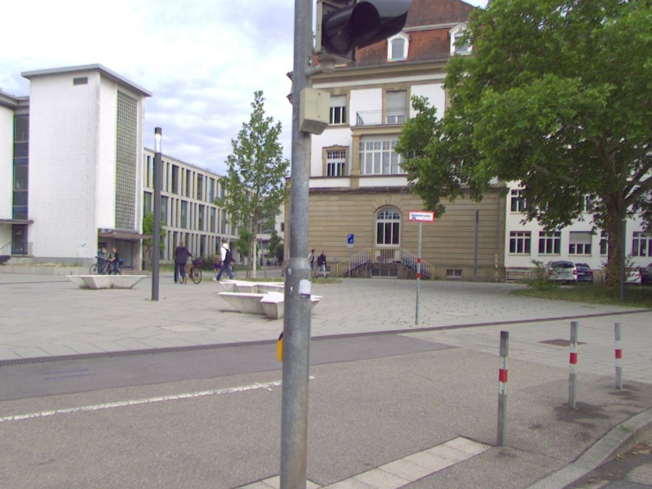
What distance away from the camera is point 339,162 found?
169 feet

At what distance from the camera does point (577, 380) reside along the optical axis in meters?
7.73

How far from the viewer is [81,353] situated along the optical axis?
7.49 m

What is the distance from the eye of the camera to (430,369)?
7.88 meters

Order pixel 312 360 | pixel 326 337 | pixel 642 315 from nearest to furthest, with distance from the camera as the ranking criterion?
pixel 312 360, pixel 326 337, pixel 642 315

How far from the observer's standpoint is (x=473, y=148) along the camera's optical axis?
87.4 feet

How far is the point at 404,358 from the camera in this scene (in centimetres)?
858

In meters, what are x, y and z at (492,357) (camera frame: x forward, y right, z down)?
(9.08, 2.43, 1.61)

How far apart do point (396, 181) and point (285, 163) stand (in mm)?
13395

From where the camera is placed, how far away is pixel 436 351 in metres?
9.38

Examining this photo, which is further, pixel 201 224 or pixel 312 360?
pixel 201 224

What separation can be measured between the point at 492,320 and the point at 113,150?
31.7 m

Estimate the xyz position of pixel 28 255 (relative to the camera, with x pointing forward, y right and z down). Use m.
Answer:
(37.42, -19.82, 0.63)

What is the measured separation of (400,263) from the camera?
130 feet

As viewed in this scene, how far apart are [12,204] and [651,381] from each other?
39.8 m

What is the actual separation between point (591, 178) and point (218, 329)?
19.2 m

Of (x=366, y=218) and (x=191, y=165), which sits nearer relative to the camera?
(x=366, y=218)

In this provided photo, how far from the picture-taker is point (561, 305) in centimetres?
1949

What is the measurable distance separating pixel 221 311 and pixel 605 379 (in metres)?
7.81

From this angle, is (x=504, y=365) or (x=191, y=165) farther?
(x=191, y=165)

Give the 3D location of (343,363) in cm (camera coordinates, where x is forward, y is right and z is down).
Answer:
(800, 21, 153)

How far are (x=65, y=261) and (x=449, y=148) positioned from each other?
81.6ft

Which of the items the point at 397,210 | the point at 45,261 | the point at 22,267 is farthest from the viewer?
the point at 397,210
